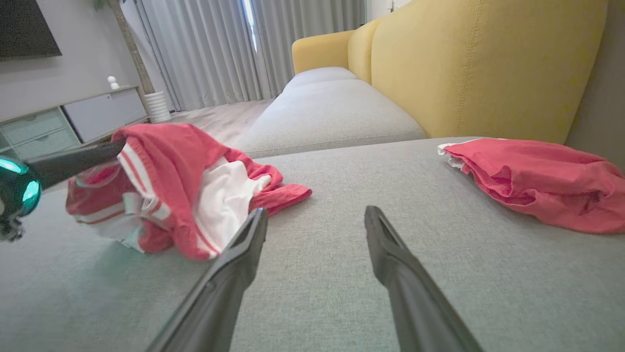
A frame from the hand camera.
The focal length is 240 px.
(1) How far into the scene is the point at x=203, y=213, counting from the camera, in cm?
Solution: Approximately 26.2 centimeters
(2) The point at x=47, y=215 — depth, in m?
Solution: Approximately 0.385 meters
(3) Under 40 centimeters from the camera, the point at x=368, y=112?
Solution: Nope
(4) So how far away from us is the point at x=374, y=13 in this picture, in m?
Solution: Approximately 2.480 meters
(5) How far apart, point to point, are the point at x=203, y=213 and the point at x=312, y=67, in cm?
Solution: Approximately 277.2 centimeters
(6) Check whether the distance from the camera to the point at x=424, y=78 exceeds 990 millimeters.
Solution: Nope
